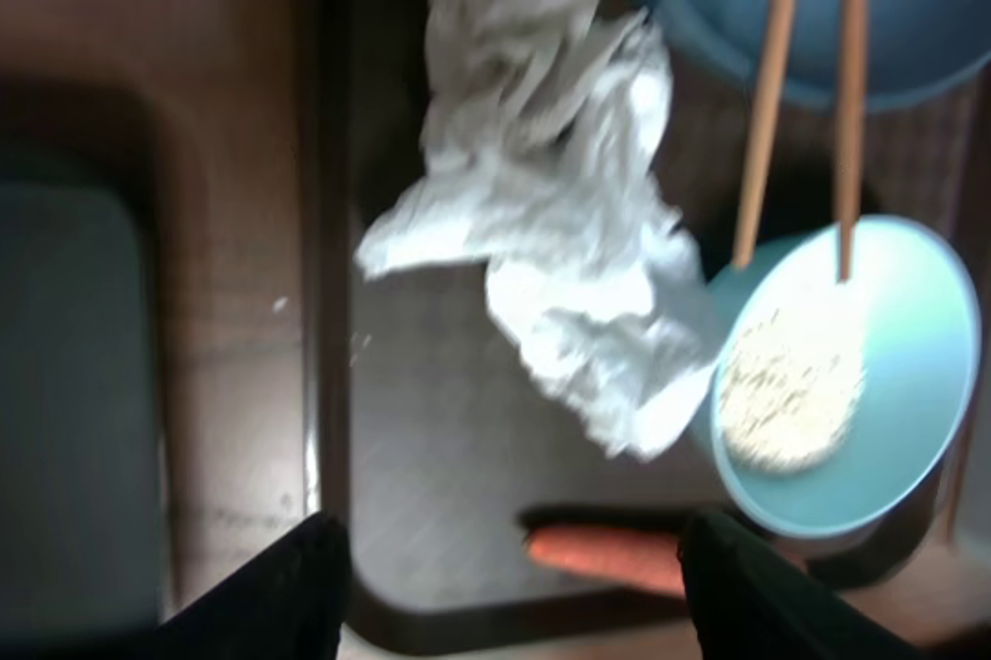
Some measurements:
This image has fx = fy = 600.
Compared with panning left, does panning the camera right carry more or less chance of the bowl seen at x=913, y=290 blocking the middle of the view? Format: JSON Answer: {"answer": "more"}
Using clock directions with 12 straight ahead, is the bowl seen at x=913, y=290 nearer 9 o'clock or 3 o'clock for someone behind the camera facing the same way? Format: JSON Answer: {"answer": "3 o'clock"}
